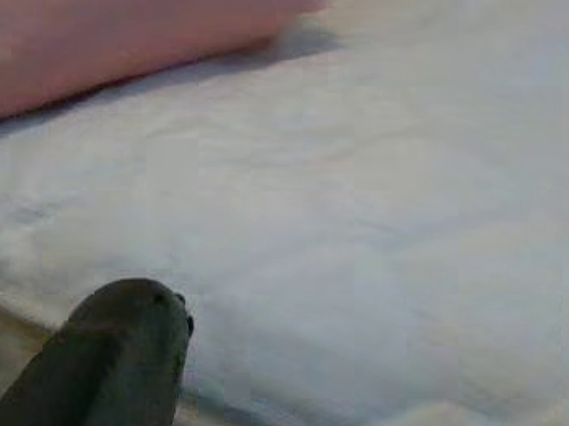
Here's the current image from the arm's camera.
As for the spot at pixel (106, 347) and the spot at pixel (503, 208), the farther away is the spot at pixel (503, 208).
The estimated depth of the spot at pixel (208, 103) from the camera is fifty-eight centimetres.
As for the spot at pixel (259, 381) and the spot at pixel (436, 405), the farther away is the spot at pixel (259, 381).
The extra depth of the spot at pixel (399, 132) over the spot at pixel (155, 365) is thirty-nine centimetres.
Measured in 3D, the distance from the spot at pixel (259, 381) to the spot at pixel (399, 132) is twenty-two centimetres.
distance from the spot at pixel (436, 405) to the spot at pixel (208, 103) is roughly thirty-six centimetres
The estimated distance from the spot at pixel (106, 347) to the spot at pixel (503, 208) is thirty-four centimetres.
